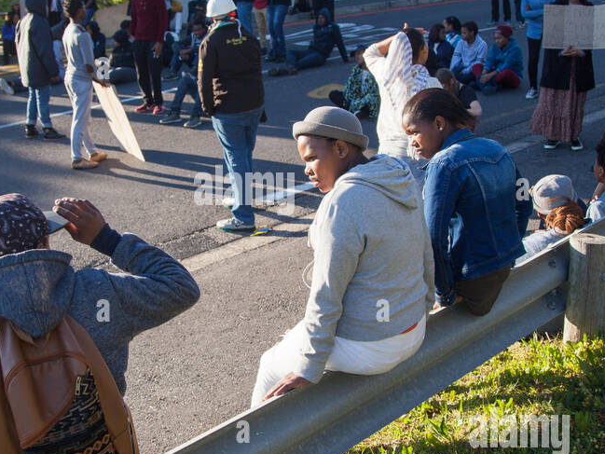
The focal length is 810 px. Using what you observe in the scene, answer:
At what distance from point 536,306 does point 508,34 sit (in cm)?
870

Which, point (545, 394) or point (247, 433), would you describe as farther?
point (545, 394)

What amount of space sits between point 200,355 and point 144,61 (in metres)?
7.87

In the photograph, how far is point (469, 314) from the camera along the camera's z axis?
147 inches

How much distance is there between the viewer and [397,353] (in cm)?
328

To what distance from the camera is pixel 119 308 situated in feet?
8.61

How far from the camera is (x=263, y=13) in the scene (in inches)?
691

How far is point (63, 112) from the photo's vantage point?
12.5m

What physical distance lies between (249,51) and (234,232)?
1.70 meters

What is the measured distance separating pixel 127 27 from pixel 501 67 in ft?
22.0

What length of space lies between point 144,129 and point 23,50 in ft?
6.41

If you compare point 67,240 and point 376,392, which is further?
point 67,240

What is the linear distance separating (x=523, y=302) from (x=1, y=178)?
6.80 m

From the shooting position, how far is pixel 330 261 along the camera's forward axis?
3.21 metres

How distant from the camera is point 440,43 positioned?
1149cm

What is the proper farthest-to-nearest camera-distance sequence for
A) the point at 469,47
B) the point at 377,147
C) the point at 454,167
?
the point at 469,47
the point at 377,147
the point at 454,167

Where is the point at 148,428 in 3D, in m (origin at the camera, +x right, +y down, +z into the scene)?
(-0.84, 1.10, 4.35)

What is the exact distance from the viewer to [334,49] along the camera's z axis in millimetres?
16244

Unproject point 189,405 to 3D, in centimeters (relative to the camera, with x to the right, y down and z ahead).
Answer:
(-65, 102, 457)

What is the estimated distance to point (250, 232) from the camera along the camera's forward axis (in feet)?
24.1

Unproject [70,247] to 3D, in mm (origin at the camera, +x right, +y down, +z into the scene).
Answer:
(-2029, 179, 6924)

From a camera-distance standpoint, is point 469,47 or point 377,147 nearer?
point 377,147

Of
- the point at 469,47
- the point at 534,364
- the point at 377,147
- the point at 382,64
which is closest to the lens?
the point at 534,364
